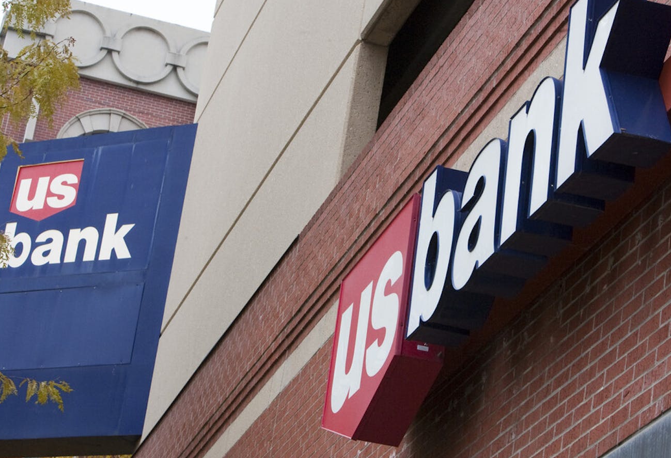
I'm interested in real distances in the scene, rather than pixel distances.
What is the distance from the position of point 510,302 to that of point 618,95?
1.62m

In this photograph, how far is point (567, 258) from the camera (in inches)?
244

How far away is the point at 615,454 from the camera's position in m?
5.20

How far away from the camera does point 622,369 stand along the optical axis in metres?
5.49

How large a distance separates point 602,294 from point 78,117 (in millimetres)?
21978

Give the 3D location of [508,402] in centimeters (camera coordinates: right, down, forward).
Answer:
(93, 93, 648)

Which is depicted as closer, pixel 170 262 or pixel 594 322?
pixel 594 322

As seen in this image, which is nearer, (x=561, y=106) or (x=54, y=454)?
(x=561, y=106)

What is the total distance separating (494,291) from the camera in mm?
6378

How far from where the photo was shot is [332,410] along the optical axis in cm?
807

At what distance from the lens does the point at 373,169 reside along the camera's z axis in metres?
9.61

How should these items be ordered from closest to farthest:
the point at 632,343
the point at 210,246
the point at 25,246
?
the point at 632,343, the point at 210,246, the point at 25,246

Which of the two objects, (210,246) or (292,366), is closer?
(292,366)

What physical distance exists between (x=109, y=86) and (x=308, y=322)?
59.0 ft

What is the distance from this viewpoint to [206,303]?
14.3 m

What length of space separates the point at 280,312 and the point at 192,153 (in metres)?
7.06

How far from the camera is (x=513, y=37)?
24.8ft

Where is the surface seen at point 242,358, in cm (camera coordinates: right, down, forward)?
(-91, 126, 1178)

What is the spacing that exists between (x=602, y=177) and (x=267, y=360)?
19.8 ft

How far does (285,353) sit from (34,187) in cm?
880

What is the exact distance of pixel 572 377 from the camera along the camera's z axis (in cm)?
590

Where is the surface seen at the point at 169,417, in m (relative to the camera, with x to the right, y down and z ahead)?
(-1.97, 2.23, 14.33)

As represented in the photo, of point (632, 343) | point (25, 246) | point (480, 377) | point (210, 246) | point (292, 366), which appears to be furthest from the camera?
point (25, 246)
